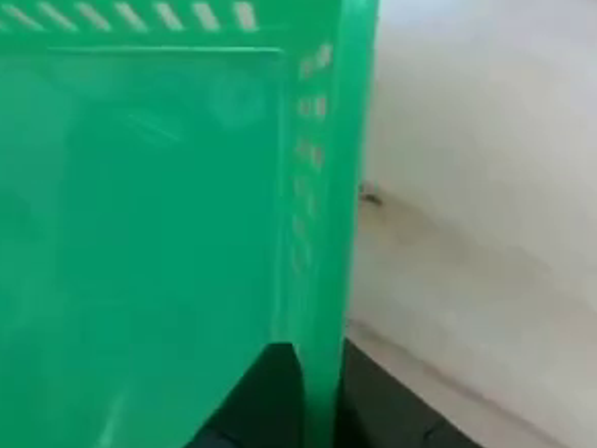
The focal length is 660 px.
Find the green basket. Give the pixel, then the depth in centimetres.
1,193, 15.7 centimetres
